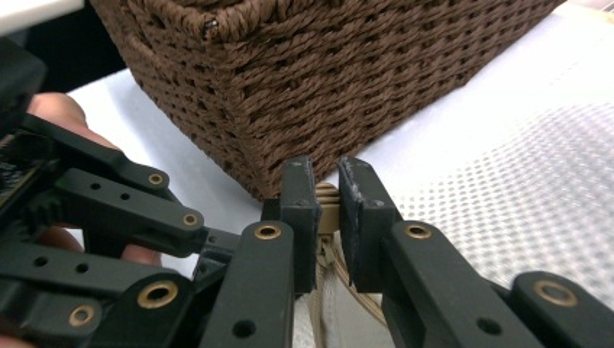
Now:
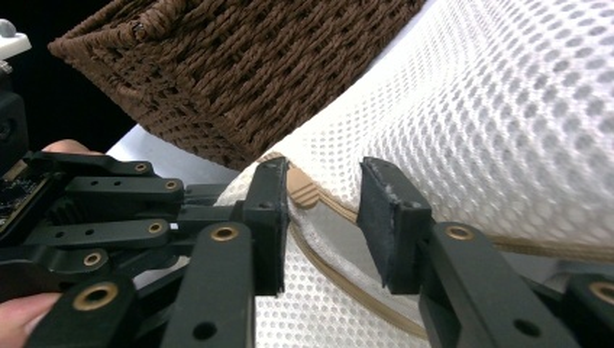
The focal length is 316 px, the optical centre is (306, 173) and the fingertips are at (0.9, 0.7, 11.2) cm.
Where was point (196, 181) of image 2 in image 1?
[185, 174]
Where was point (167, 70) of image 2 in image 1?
[222, 78]
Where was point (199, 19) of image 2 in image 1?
[276, 35]
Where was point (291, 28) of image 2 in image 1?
[355, 69]
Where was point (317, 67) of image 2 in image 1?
[360, 113]
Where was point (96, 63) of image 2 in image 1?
[123, 13]
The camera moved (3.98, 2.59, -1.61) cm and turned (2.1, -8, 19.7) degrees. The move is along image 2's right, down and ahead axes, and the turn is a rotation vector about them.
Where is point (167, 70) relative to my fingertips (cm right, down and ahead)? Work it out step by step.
Match in image 1: (222, 78)
Lens distortion: small
Without the rotation = (222, 78) rotated by (-2.1, 8, -19.7) degrees = (244, 118)
Shift in x = 244 − 167 = 77 px
Pixels from centre = 244 − 306 = -62 px
Depth = (focal length × move right − pixels from centre × move ahead) / shift = (316 × 3.98 − (-62) × (-1.61)) / 77 = (1257.68 − 99.82) / 77 = 1157.86 / 77 = 15.0 cm
Right of the camera = (x − centre x) × depth / focal length = (167 − 306) × 15.0 / 316 = -6.6 cm
Down from the camera = (y − centre y) × depth / focal length = (70 − 173) × 15.0 / 316 = -4.9 cm
From the fingertips = (right, down, depth) − fingertips = (-6.6, -4.9, 15.0) − (0.9, 0.7, 11.2) = (-7.5, -5.6, 3.8) cm
Between the fingers? no
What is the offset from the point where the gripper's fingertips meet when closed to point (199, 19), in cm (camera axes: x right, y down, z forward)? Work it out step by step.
Match in image 1: (276, 35)
Lens distortion: small
Without the rotation = (276, 35) rotated by (-2.1, 8, -19.7) degrees = (278, 60)
Shift in x = 278 − 199 = 79 px
Pixels from centre = 278 − 306 = -28 px
Depth = (focal length × move right − pixels from centre × move ahead) / shift = (316 × 3.98 − (-28) × (-1.61)) / 79 = (1257.68 − 45.08) / 79 = 1212.6 / 79 = 15.3 cm
Right of the camera = (x − centre x) × depth / focal length = (199 − 306) × 15.3 / 316 = -5.2 cm
Down from the camera = (y − centre y) × depth / focal length = (19 − 173) × 15.3 / 316 = -7.5 cm
From the fingertips = (right, down, depth) − fingertips = (-5.2, -7.5, 15.3) − (0.9, 0.7, 11.2) = (-6.1, -8.2, 4.1) cm
Between the fingers? no
